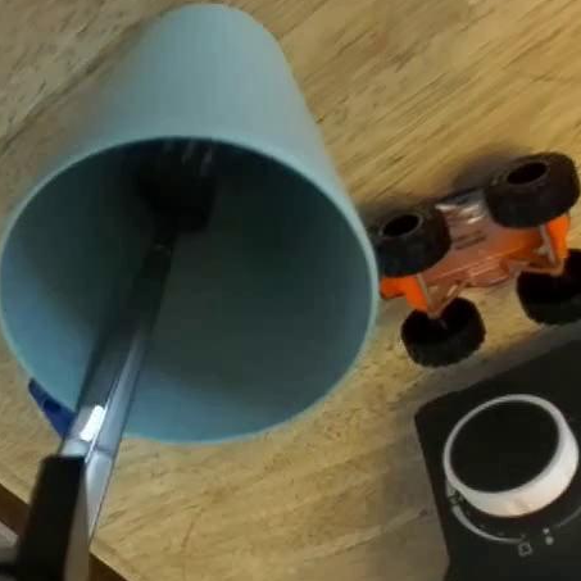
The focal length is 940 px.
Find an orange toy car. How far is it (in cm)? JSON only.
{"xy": [482, 237], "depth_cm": 31.7}
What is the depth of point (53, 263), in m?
0.26
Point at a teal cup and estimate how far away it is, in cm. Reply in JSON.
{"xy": [271, 285], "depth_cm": 26.4}
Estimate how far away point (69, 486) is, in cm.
14.2
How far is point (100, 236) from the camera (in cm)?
27.9
